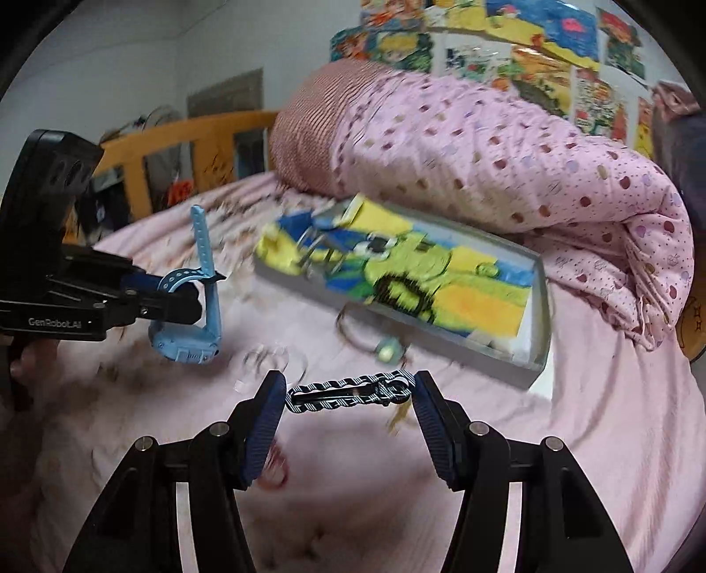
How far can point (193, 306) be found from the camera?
15.5cm

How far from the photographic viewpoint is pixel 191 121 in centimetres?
43.0

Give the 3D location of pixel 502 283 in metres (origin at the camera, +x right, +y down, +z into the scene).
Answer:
(0.216, -0.032, 0.335)

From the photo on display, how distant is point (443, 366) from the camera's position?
23.2 centimetres

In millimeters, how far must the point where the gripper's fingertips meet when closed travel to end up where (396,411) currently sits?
91

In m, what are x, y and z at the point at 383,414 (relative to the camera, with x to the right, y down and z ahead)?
(0.027, 0.083, 0.197)

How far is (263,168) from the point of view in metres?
1.594

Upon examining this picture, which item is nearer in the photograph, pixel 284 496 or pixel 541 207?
pixel 284 496

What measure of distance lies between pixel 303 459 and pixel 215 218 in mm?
489

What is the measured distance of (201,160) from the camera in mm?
515

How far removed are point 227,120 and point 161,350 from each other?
2.086 ft

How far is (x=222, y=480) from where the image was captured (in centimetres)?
5.5

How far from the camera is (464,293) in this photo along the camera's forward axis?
0.318 meters

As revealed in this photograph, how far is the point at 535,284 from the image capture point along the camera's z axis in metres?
0.315

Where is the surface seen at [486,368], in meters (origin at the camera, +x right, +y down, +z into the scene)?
(0.123, 0.055, 0.214)

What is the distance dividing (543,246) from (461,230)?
0.156 metres

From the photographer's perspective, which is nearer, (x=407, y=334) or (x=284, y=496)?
(x=284, y=496)

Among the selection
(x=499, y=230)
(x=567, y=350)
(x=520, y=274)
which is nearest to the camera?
(x=567, y=350)

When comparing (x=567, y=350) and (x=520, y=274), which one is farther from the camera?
(x=520, y=274)

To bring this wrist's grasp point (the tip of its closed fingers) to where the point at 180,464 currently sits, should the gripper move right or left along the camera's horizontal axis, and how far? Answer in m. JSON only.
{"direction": "left", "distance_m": 0.052}

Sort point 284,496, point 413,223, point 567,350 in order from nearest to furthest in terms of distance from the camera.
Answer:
point 284,496, point 567,350, point 413,223

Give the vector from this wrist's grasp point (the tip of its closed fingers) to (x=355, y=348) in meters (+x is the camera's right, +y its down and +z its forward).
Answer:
(0.006, 0.003, 0.120)

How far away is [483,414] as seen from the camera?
7.51 inches

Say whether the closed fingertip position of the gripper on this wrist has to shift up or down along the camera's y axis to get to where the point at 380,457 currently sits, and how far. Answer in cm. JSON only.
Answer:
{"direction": "down", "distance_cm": 7.0}

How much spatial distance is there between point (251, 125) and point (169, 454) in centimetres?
77.8

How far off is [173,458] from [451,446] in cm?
8.6

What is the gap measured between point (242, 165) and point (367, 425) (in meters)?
1.889
